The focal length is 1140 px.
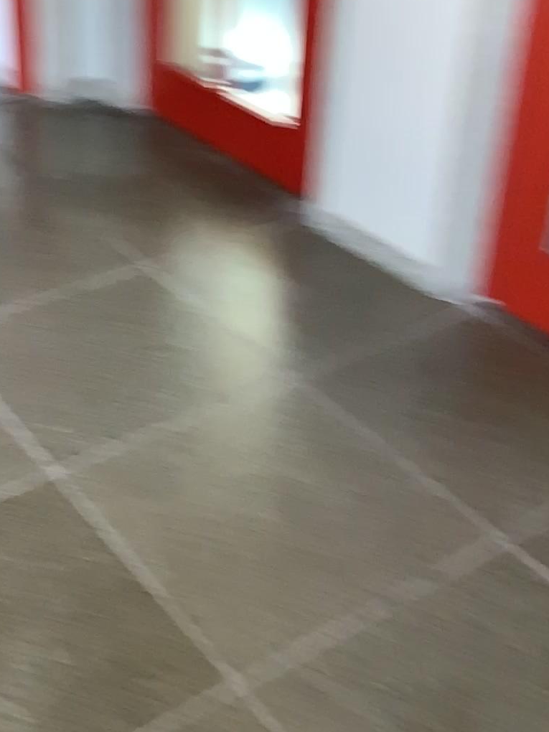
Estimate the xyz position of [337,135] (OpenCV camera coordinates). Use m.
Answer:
(0.19, -0.70, 3.47)

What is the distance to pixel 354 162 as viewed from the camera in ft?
11.3

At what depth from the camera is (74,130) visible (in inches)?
164

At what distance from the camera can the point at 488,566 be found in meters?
2.36

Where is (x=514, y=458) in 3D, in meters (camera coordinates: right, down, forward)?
(0.54, 0.20, 2.65)

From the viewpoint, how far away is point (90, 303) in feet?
10.2

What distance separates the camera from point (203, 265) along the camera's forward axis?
3328mm

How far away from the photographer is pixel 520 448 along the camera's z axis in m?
2.69

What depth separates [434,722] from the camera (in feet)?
6.67

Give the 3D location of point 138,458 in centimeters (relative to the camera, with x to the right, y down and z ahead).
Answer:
(-30, 21, 257)

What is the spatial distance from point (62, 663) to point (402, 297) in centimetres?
155

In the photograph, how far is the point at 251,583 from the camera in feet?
7.44

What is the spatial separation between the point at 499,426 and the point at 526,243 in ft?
1.77

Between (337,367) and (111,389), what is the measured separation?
0.57 meters

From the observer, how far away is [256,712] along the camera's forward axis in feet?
6.62
